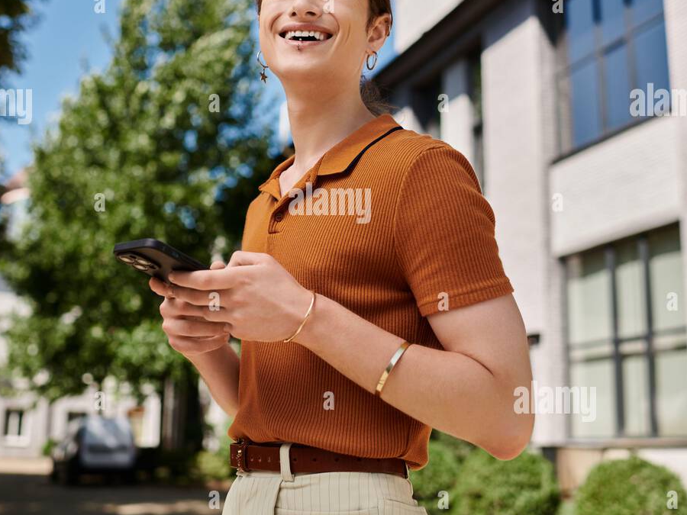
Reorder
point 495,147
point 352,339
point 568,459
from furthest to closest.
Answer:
point 495,147, point 568,459, point 352,339

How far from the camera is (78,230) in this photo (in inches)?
890

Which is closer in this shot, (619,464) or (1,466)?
(619,464)

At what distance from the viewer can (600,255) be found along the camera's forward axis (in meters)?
15.6

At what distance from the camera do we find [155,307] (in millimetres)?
21475

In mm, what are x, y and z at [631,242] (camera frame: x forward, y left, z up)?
(14813, -4932, 264)

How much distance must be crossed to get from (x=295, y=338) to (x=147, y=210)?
20.8 m

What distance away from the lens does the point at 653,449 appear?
1359 centimetres

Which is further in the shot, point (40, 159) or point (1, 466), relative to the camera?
point (1, 466)

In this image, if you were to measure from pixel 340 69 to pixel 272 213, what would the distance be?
0.31 meters

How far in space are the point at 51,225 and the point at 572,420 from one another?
47.8 ft

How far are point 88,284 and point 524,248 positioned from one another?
1177 centimetres

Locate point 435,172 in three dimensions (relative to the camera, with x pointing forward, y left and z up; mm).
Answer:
(1400, -150, 139)

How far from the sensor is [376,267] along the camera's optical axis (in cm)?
142

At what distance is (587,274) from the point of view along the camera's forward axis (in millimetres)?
16015

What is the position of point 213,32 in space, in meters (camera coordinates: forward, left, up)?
(23.43, 3.57, 6.18)

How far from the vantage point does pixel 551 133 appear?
17.1 metres

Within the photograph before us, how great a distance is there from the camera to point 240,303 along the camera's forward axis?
127 cm

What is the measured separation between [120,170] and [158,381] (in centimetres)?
582

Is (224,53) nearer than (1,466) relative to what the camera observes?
Yes

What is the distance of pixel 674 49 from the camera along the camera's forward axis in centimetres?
1388

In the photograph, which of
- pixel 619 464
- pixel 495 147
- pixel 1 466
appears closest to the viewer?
pixel 619 464

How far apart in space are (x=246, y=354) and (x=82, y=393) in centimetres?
2422
